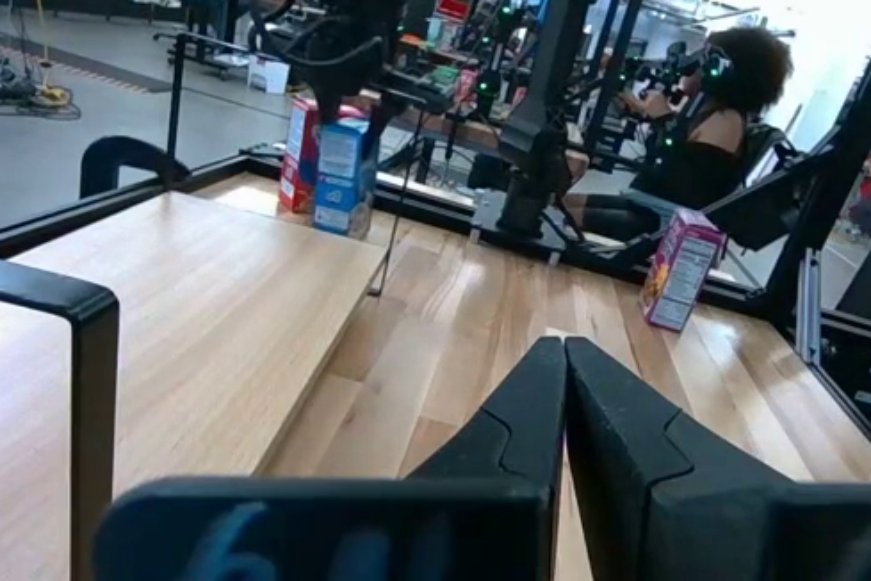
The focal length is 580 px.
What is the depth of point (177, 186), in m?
0.614
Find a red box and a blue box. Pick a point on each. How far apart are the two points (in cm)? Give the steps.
Red box: at (301, 155), depth ≈ 64.3 cm
Blue box: at (348, 161), depth ≈ 57.4 cm
Gap in the image plane ≈ 7.5 cm
Depth gap = 64.3 − 57.4 = 6.9 cm
Distance = √(gap in the image plane² + depth gap²) = √(7.5² + 6.9²) = 10.2 cm
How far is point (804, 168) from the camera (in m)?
0.718
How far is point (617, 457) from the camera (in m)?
0.071
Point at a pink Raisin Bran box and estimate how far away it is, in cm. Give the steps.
Location: (684, 257)
Opposite edges: (653, 323), (703, 217)
Apparent span = √((703 − 653)² + (323 − 217)²) = 117 px
Physical span ≈ 13.0 cm
Distance = focal length × physical span / apparent span = 580 × 13.0 / 117 = 64.4 cm
